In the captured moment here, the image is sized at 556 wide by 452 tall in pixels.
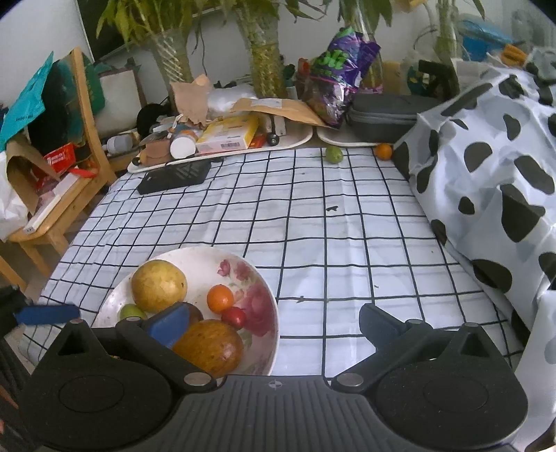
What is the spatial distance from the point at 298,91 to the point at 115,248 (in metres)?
0.74

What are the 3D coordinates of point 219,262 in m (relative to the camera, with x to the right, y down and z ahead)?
(-0.058, 0.021, 0.270)

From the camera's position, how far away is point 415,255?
0.26 m

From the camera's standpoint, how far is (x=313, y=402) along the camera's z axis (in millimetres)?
49

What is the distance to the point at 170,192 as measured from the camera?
433 millimetres

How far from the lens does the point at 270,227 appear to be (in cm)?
32.6

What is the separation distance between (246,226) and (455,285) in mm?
260

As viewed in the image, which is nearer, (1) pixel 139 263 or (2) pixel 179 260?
(2) pixel 179 260

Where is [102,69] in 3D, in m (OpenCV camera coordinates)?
(-0.721, -0.724, 0.728)

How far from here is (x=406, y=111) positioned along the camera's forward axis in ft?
1.14

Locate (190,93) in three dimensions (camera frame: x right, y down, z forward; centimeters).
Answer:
(-18.7, -33.2, 49.1)

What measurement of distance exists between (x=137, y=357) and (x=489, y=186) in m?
0.36

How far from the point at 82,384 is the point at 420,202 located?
35.9 cm

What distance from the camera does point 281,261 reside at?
0.28 meters

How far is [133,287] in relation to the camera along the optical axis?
0.23m

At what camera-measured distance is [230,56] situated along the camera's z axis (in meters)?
0.87

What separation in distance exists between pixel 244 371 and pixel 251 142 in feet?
1.39

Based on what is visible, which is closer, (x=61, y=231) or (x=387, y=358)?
(x=387, y=358)

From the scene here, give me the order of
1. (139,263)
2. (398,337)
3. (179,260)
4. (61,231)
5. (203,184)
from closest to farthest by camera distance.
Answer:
(398,337), (179,260), (139,263), (203,184), (61,231)

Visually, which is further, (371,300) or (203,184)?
(203,184)

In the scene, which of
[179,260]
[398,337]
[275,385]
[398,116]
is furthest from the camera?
[398,116]

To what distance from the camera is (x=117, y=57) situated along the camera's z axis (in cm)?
83.4

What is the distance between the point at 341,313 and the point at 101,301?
296 mm
